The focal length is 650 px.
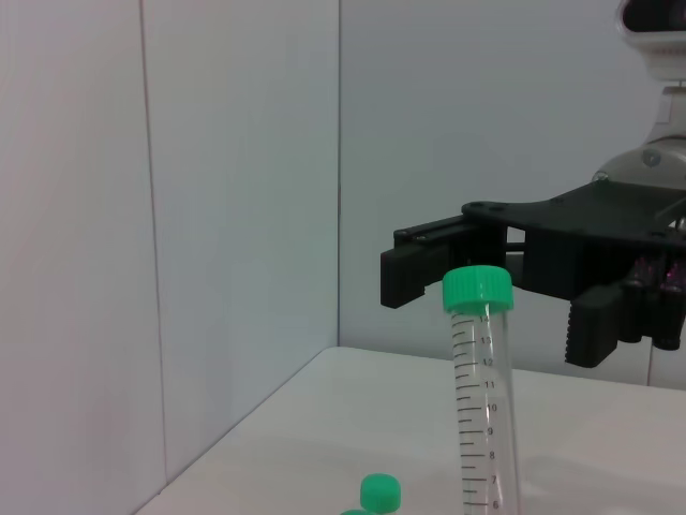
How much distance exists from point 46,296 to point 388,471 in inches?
12.71

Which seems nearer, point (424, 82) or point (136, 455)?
point (136, 455)

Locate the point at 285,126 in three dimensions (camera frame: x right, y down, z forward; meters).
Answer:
(-0.052, -0.140, 0.679)

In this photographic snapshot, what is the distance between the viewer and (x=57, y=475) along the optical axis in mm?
427

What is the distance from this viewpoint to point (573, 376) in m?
0.80

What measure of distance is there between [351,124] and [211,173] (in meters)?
0.30

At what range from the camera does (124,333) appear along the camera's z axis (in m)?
0.47

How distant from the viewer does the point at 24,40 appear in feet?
1.20

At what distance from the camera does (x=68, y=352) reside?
42.3 cm

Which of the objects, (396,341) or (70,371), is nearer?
(70,371)

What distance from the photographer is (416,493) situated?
0.54 metres

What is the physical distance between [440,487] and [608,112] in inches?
17.43

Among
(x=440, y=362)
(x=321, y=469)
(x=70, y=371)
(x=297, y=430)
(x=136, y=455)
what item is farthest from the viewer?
(x=440, y=362)

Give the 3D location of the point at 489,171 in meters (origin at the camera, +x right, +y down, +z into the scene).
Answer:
(0.181, -0.106, 0.773)

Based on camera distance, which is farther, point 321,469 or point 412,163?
point 412,163

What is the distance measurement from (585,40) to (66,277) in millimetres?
584

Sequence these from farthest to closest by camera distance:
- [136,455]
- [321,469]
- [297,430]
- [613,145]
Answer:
[613,145]
[297,430]
[321,469]
[136,455]

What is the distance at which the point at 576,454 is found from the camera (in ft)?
1.99

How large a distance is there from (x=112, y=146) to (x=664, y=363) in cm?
64.7

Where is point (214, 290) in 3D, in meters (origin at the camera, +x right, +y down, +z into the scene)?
(-0.108, 0.027, 0.581)

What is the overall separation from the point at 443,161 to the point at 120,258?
1.470ft

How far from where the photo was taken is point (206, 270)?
56.4cm

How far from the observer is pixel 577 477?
566 mm
